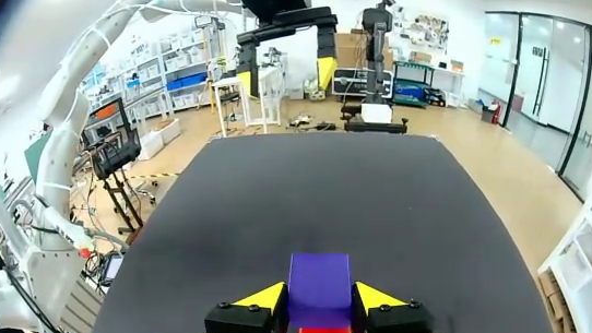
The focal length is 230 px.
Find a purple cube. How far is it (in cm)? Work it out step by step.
Location: (319, 286)
Opposite edges: (288, 290), (351, 290)
Span in the image = 351 - 288 = 63 px
Physical span ~ 2.8 cm
Distance = focal length * physical span / span in the image = 230 * 2.8 / 63 = 10.2 cm
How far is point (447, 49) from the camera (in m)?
3.438
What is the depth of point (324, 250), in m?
0.315
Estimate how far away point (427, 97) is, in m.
3.708
